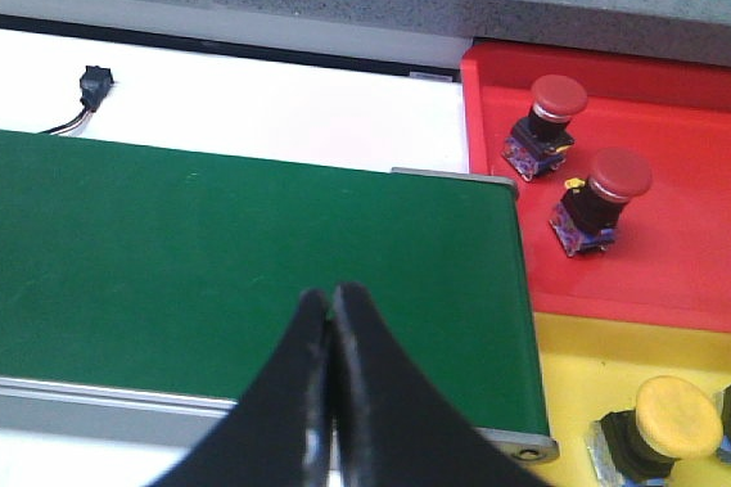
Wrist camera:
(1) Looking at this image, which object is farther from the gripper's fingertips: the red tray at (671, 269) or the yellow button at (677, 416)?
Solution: The red tray
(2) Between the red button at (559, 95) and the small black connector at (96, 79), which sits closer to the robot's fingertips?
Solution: The red button
